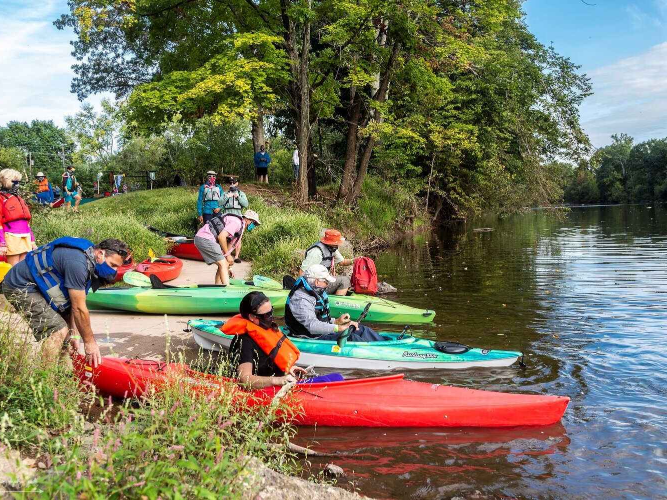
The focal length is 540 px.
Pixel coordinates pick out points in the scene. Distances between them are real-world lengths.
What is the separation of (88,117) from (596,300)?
51603mm

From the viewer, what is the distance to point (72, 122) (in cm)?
5278

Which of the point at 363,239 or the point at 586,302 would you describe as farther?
the point at 363,239

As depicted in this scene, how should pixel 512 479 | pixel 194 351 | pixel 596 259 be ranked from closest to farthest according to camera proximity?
pixel 512 479 < pixel 194 351 < pixel 596 259

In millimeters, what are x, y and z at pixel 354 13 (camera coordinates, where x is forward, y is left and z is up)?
(18192, -696, 8048)

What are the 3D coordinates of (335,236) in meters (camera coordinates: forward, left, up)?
(9.37, -0.03, 0.24)

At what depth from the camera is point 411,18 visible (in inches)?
791

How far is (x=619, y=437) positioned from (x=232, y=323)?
4.11 metres

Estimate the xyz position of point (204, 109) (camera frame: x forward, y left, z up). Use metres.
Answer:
(19.00, 4.57, 5.01)

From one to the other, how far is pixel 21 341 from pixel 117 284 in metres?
6.84

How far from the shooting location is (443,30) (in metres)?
20.4

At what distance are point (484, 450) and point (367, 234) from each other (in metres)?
17.2

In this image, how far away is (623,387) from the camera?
22.1 ft

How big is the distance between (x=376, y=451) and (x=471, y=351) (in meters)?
2.49

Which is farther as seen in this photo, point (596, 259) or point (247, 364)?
point (596, 259)

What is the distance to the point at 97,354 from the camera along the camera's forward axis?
16.8 feet

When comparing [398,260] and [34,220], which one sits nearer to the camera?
[34,220]

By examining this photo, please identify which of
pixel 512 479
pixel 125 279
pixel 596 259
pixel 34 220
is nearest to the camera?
pixel 512 479

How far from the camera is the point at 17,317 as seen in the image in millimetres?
5332

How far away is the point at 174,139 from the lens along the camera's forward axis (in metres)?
46.4

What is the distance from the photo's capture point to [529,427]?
5.80 meters

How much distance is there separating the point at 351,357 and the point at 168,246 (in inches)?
376

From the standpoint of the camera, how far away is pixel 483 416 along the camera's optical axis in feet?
18.9
